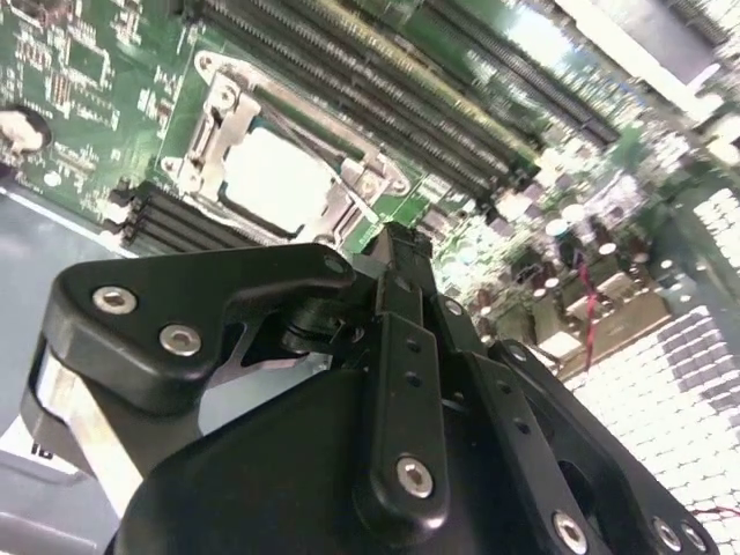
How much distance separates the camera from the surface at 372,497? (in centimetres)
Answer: Roughly 5.9 centimetres.
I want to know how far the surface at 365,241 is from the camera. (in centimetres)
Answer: About 23.0 centimetres.
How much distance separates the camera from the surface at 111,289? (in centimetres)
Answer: 7.1 centimetres from the camera.
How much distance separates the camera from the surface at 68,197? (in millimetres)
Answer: Close to 241 millimetres.
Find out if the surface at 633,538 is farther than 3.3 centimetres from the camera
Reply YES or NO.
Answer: YES.
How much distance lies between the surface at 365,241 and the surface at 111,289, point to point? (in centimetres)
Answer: Estimated: 16.5 centimetres.
